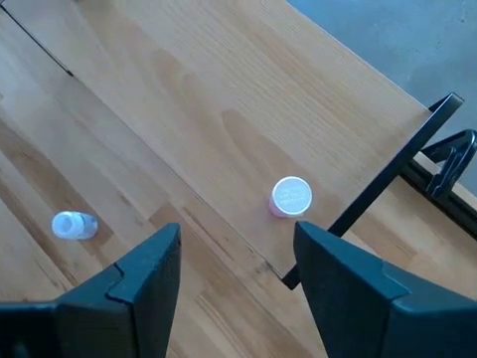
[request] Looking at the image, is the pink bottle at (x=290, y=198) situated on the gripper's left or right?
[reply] right
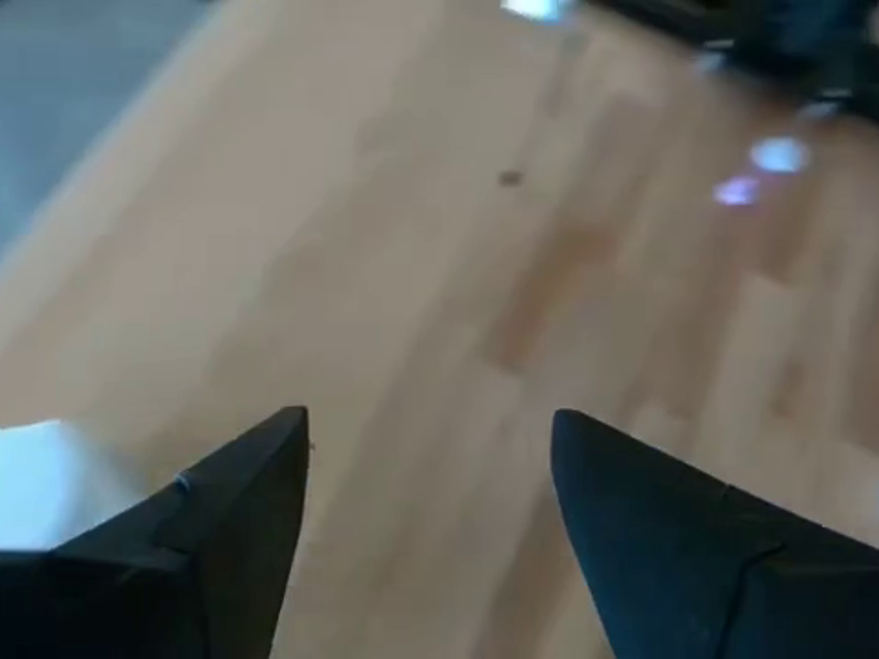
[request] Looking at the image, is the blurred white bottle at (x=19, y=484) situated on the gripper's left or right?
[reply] left
